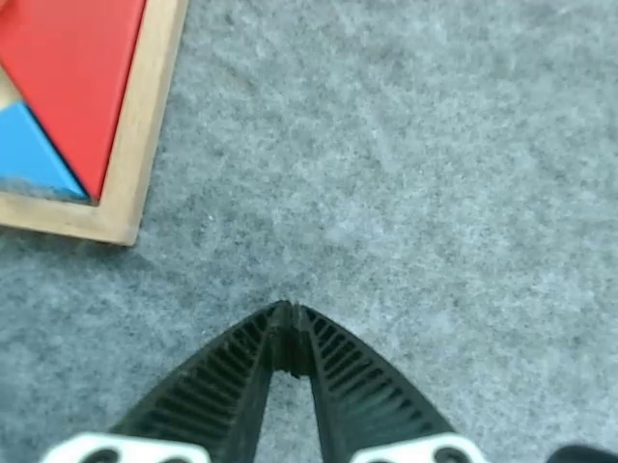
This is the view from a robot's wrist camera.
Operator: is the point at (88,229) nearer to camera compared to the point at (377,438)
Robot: No
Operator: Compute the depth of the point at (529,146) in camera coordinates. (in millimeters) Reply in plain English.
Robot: It's about 148 mm away.
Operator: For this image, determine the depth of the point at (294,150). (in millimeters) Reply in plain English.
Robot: Its depth is about 140 mm.
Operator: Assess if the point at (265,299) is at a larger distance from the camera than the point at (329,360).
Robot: Yes
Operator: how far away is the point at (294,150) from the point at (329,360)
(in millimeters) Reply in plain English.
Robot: approx 69 mm
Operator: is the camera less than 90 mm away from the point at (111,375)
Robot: No
